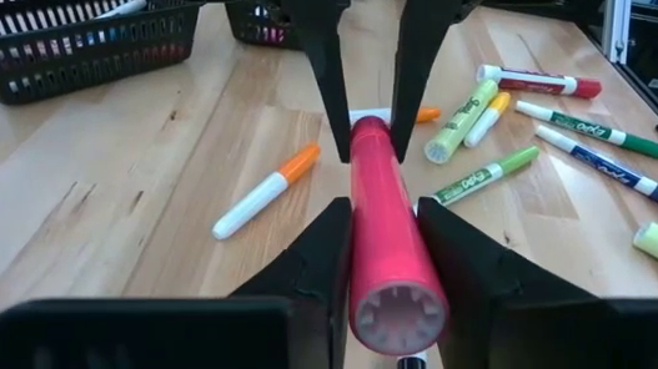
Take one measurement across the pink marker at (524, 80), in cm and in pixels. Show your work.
Real size ≈ 12.0 cm
Endpoints: (477, 73), (599, 91)
Apparent size = sqrt((599 - 477)^2 + (91 - 73)^2) = 123 px
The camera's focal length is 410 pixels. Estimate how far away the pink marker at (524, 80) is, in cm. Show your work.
Distance from the camera = focal length * real size / apparent size = 410 * 12.0 / 123 = 40.0 cm
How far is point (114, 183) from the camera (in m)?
0.23
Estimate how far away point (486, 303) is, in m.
0.06
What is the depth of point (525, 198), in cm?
27.0
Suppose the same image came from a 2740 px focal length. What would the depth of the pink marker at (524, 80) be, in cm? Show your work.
Distance from the camera = focal length * real size / apparent size = 2740 * 12.0 / 123 = 267.3 cm
